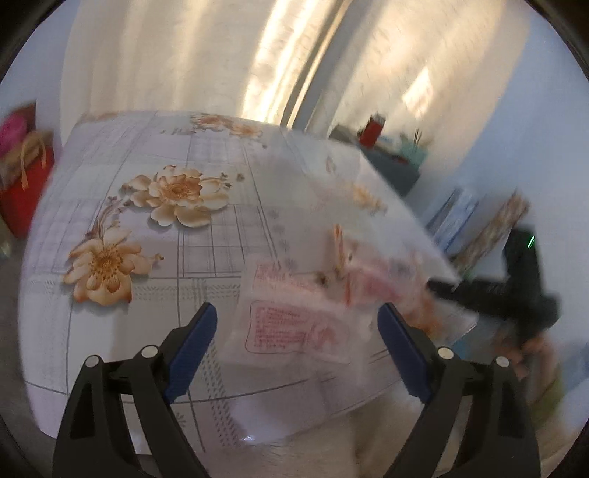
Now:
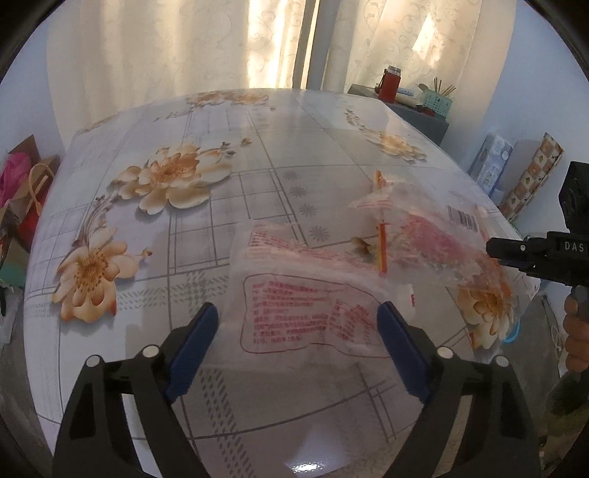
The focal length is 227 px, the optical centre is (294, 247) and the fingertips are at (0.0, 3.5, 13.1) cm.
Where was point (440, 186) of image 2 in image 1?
[392, 238]
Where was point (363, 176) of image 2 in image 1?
[330, 222]
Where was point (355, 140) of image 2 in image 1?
[329, 188]
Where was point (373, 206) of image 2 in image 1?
[335, 249]
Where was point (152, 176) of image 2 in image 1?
[161, 191]
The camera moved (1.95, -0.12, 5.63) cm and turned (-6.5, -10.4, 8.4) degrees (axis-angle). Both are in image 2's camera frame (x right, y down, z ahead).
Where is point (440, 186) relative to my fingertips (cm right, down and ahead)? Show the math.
Match in image 1: (392, 238)
Lens distortion: too large to triangulate
Depth ≈ 24.9 cm
Right of the camera ≈ 19.6 cm
Down from the camera ≈ -8.1 cm
From the fingertips = (right, down, depth) − fingertips = (19.6, -8.1, 24.9) − (0.0, 3.5, 13.1) = (19.6, -11.6, 11.8) cm
Between the fingers? no
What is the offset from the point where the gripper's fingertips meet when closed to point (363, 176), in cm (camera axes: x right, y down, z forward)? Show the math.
Match in image 1: (330, 222)
Lens distortion: small
Corrected for the turn = (330, 222) rotated by (6.5, 10.4, -8.4) degrees = (369, 185)
Disparity in y = 185 − 176 = 9 px, too small to triangulate
Depth ≈ 22.4 cm
Right of the camera ≈ 7.3 cm
Down from the camera ≈ -7.5 cm
From the fingertips = (right, down, depth) − fingertips = (7.3, -7.5, 22.4) − (0.0, 3.5, 13.1) = (7.3, -11.0, 9.3) cm
Between the fingers? no
